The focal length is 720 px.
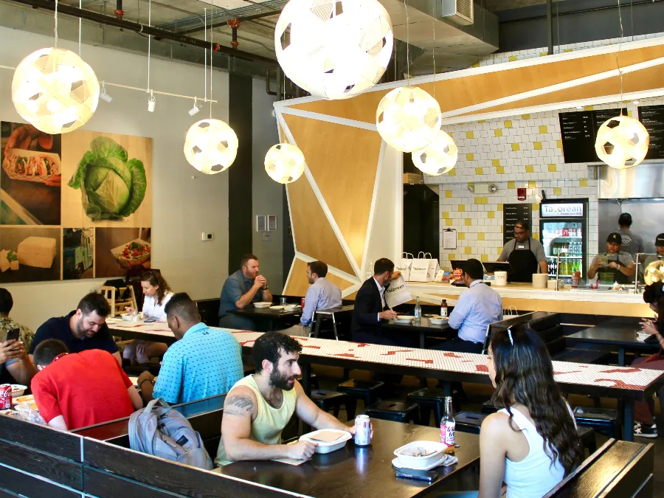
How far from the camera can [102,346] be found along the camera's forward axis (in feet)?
15.0

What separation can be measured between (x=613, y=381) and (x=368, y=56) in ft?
8.38

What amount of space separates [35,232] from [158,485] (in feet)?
25.8

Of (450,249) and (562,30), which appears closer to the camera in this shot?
(562,30)

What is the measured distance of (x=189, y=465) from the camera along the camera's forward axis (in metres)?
2.50

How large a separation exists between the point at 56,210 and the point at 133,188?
1.32m

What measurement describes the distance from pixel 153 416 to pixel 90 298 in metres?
1.76

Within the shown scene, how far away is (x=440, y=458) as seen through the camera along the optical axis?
2792mm

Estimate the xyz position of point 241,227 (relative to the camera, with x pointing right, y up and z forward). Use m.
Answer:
(-1.59, 0.38, 12.68)

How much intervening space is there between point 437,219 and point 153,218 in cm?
464

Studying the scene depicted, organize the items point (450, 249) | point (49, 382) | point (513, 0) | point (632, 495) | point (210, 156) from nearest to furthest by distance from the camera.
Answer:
point (632, 495)
point (49, 382)
point (210, 156)
point (513, 0)
point (450, 249)

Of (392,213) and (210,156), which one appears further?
(392,213)

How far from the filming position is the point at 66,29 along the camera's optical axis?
383 inches

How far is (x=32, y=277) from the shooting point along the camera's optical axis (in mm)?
9530

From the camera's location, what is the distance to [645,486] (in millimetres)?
2851

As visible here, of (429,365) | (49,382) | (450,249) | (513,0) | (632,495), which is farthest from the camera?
(450,249)

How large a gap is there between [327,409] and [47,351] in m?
2.04

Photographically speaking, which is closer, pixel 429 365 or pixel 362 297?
pixel 429 365

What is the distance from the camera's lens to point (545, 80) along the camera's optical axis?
8398 mm

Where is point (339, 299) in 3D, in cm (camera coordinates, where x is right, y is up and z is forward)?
(7, -53, 758)

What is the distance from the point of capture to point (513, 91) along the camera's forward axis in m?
8.63

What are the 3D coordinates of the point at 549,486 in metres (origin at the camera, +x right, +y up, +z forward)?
(0.76, -0.83, 2.54)

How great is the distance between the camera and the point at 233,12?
9.42 metres
